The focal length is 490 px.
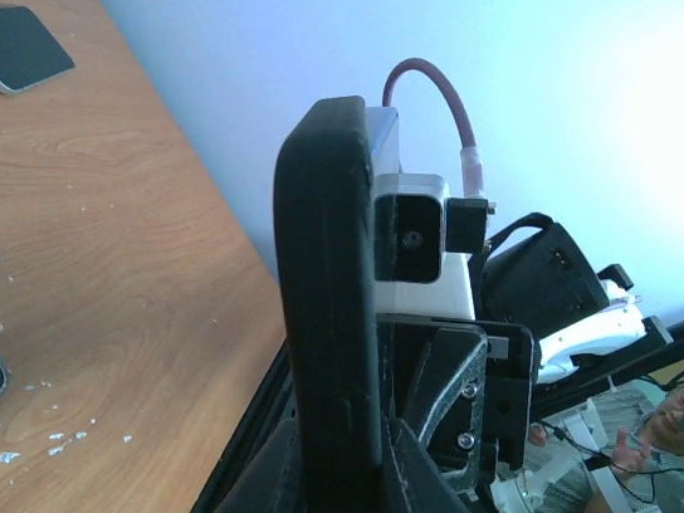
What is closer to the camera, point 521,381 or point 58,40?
point 521,381

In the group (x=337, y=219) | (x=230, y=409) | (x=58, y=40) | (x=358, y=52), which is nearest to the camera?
(x=337, y=219)

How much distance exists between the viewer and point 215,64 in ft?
2.437

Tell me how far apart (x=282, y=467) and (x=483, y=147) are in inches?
27.93

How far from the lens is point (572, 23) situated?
2.171 ft

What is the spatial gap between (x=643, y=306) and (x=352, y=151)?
82.6 cm

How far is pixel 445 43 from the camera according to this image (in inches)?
27.37

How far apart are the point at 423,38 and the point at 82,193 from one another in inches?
19.59

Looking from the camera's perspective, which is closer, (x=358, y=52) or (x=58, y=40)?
(x=58, y=40)

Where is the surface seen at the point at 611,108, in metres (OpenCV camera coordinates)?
(0.370, -0.202, 0.680)

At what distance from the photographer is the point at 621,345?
43.4cm

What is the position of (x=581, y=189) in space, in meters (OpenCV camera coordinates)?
(0.347, -0.097, 0.718)

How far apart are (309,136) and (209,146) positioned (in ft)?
2.469

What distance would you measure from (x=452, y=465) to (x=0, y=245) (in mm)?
336

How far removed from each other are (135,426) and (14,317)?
119 mm

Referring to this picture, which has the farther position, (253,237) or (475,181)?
(253,237)

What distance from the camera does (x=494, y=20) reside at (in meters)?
0.678

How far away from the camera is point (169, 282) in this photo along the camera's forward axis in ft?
1.677

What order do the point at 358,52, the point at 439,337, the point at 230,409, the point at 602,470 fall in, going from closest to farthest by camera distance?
the point at 439,337 < the point at 230,409 < the point at 358,52 < the point at 602,470

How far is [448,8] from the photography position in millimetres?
684

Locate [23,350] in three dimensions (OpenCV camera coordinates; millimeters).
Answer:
(-211, 62, 318)

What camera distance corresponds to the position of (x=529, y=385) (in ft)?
0.699

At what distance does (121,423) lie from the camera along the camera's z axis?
361 millimetres
